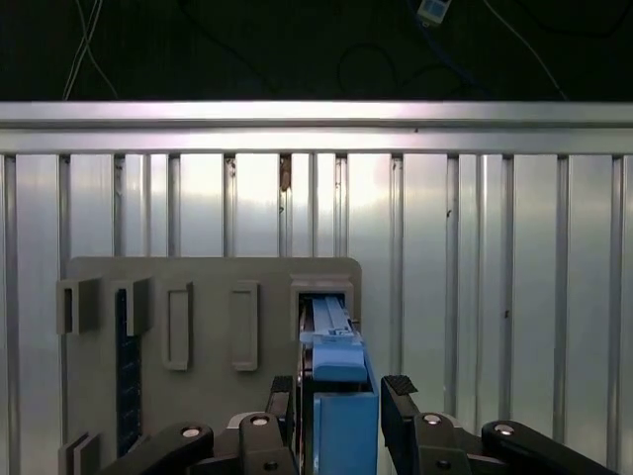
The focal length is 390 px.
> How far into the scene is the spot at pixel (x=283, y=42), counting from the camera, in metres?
Looks like 1.095 metres.
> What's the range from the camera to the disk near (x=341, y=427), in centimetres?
Depth: 12.2 centimetres.
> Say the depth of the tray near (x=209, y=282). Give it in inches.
The camera is 10.7 inches from the tray near (x=209, y=282).
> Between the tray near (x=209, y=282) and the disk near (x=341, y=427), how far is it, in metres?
Somewhere around 0.174 metres.
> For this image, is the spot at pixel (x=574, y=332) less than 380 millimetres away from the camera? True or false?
True.
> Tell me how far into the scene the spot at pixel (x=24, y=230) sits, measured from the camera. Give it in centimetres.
Depth: 28.1 centimetres.
